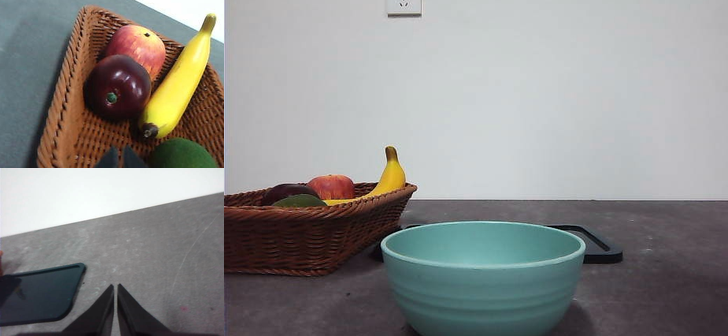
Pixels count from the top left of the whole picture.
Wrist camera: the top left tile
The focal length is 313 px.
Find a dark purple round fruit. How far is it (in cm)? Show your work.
Position in the image: (117, 88)
Edges: (101, 117), (134, 60)
Size in the image = √((134 - 101)² + (117 - 60)²) = 66 px
Real size ≈ 6.5 cm
Distance = focal length × real size / size in the image = 313 × 6.5 / 66 = 30.8 cm
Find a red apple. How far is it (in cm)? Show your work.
Position in the image: (137, 48)
Edges: (113, 36), (163, 61)
Size in the image = √((163 - 113)² + (61 - 36)²) = 56 px
Real size ≈ 6.4 cm
Distance = focal length × real size / size in the image = 313 × 6.4 / 56 = 35.8 cm
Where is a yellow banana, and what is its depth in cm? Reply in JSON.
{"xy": [179, 84], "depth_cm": 35.3}
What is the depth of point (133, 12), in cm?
65.1
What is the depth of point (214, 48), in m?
0.719
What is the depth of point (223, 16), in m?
0.749
